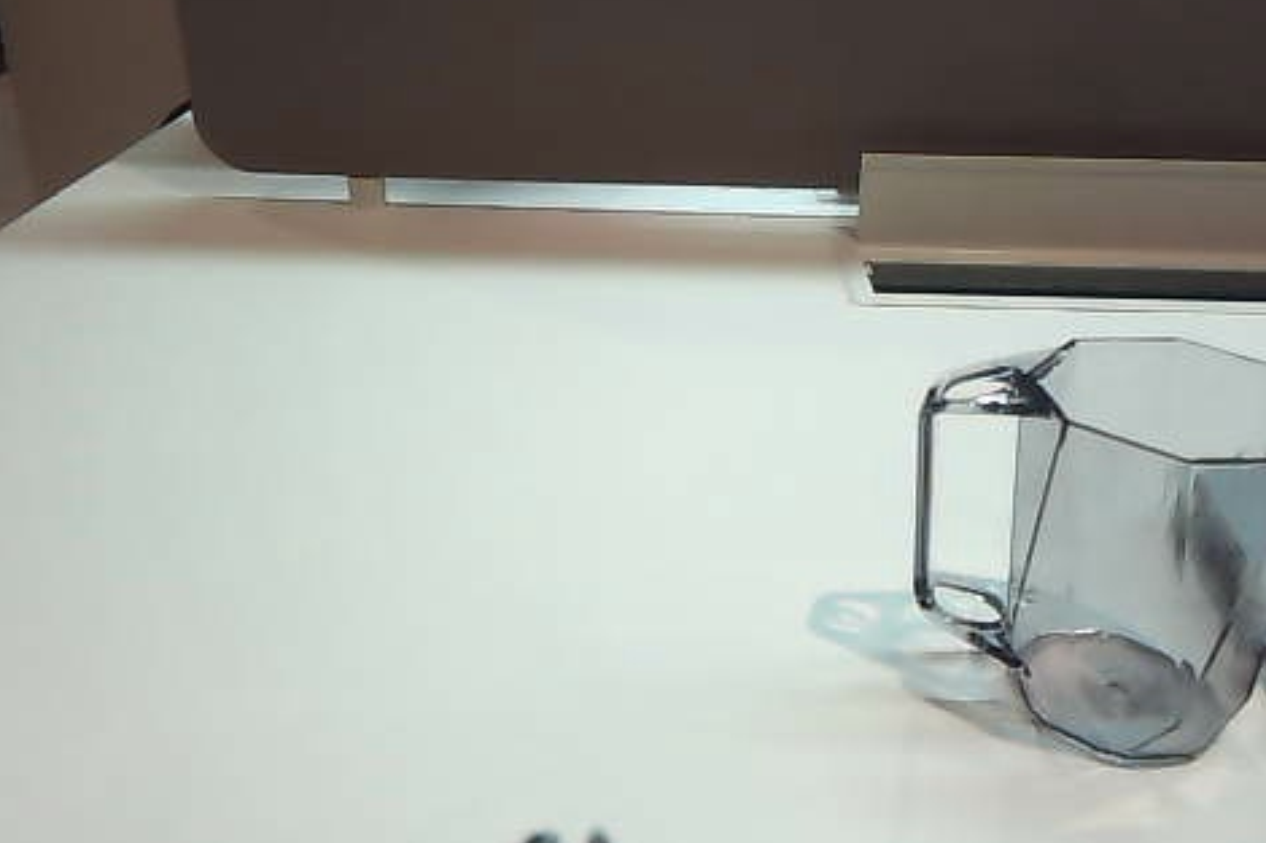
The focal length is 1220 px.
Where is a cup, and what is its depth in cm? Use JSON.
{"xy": [1111, 548], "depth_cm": 31.9}
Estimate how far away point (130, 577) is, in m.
0.420
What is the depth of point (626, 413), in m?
0.539
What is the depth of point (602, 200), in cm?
80.1
